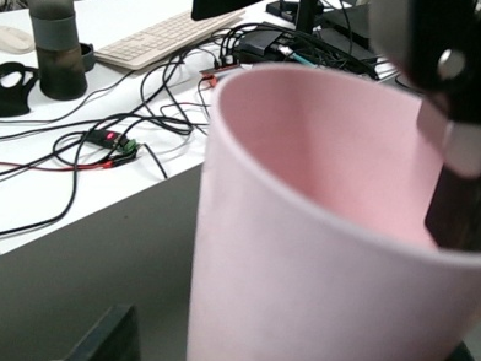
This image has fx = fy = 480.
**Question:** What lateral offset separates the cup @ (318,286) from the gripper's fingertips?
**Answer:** It comes to 0.5 in to the right.

